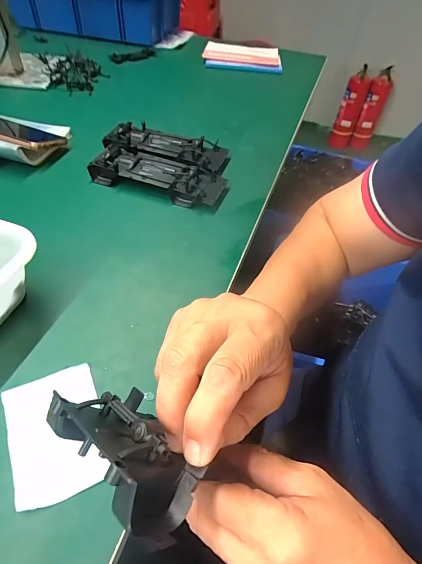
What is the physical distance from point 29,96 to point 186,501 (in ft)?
2.766

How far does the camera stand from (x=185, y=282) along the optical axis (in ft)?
1.230

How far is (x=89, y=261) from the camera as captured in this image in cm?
39.3

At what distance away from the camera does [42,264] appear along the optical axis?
0.375 metres

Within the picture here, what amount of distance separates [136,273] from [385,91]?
251.8 cm

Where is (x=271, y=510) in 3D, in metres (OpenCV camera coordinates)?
(0.028, 0.108, 0.145)

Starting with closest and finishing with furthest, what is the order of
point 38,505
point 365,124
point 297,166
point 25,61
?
point 38,505 → point 25,61 → point 297,166 → point 365,124

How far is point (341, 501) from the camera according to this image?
0.526 feet

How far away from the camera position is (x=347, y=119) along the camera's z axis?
2.309 metres

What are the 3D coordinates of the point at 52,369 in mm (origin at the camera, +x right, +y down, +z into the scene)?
(-141, 80, 284)

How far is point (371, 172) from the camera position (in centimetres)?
29.8

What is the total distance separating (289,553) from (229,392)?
0.239ft

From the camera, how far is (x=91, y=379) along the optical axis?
0.921 ft

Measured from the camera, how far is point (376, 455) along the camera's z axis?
0.781 feet

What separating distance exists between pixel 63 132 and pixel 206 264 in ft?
1.278

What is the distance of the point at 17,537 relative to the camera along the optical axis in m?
0.203

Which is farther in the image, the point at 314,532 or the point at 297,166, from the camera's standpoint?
the point at 297,166

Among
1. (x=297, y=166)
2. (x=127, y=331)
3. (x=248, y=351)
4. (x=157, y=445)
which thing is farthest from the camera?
(x=297, y=166)

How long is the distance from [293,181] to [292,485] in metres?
1.347

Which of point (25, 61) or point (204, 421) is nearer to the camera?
point (204, 421)

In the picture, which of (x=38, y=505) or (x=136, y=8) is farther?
(x=136, y=8)

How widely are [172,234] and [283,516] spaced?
0.343 metres

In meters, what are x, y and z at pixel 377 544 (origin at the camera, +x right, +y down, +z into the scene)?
(0.079, 0.125, 0.145)
